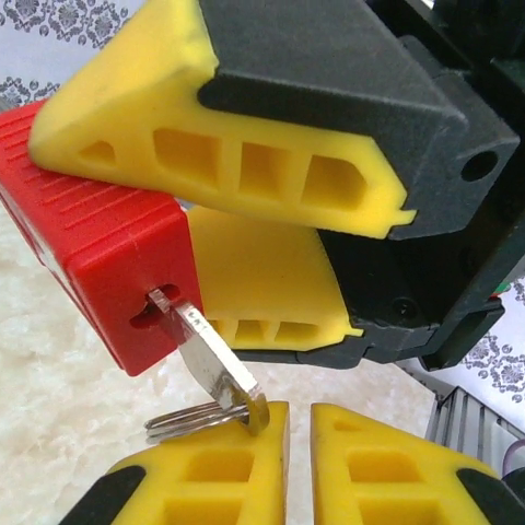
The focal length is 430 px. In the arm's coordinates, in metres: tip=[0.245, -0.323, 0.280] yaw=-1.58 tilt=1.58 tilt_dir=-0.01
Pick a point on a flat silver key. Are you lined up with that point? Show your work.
Flat silver key: at (209, 361)
Where the gripper would land if lowered straight down: (301, 423)
Offset right in the picture ≈ -0.026 m
Offset up in the picture ≈ -0.012 m (measured in the arm's xy plane; from this camera angle, the point appears above the landing spot)
Picture right, in the arm's axes = (cos(yaw), sin(yaw)) = (cos(-1.58), sin(-1.58)) = (-0.009, -1.000)
Picture up, in the arm's axes = (-sin(yaw), cos(yaw)) = (1.000, -0.009)
Move = offset right × picture right + offset up × picture up = -0.026 × (-0.009, -1.000) + (-0.012) × (1.000, -0.009) = (-0.012, 0.026) m
Target = tip + move = (0.245, -0.323) + (-0.012, 0.026) = (0.233, -0.297) m
Distance to move = √((-0.012)² + 0.026²) = 0.029 m
Lined up (within 0.02 m)? 0.029 ≥ 0.02, so no
